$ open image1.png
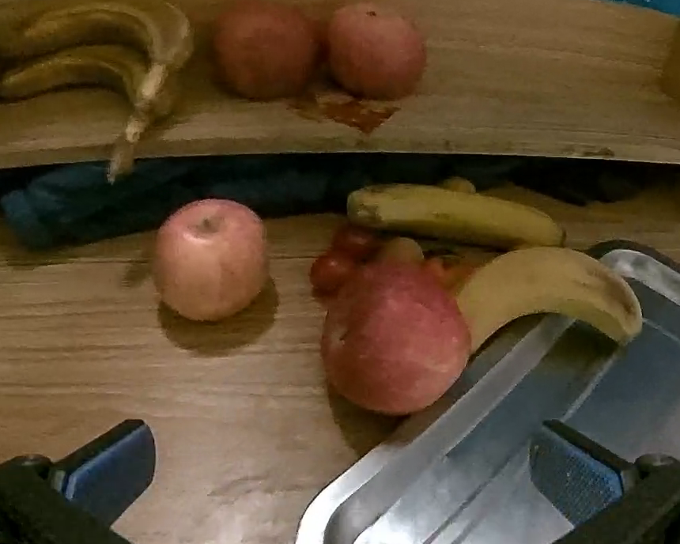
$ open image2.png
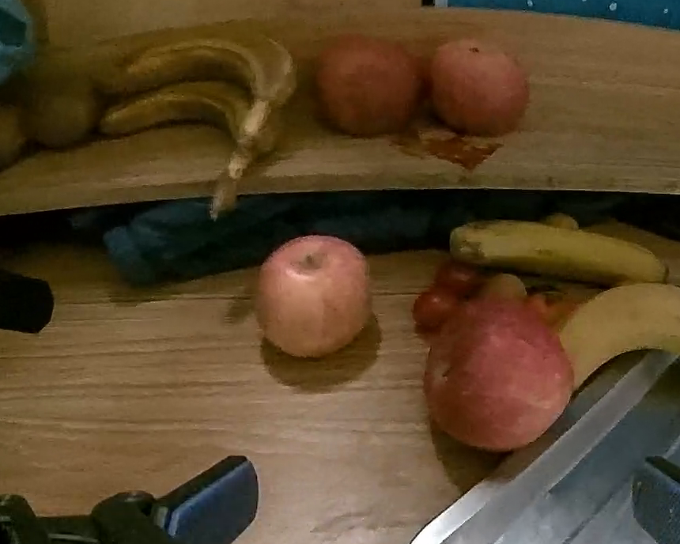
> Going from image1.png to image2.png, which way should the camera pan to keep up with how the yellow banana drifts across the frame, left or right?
Right
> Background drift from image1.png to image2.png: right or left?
Right
